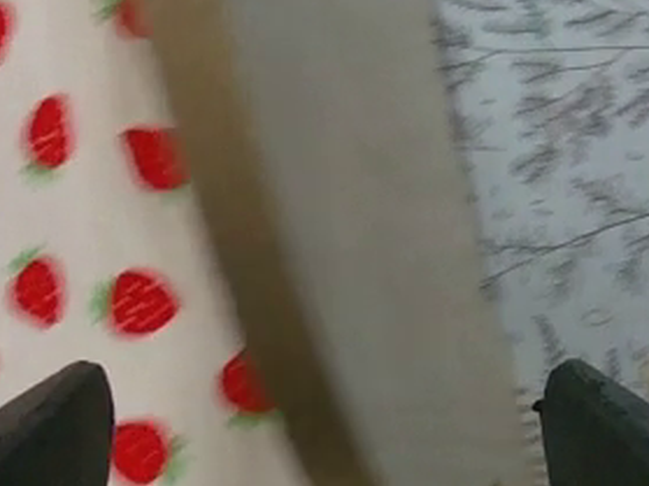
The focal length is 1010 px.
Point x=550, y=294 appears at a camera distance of 36 cm.
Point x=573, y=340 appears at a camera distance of 35 cm.
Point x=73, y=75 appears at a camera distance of 24 cm.
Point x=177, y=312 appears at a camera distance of 22 cm.
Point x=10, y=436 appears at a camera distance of 11 cm.
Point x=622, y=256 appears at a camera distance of 35 cm.
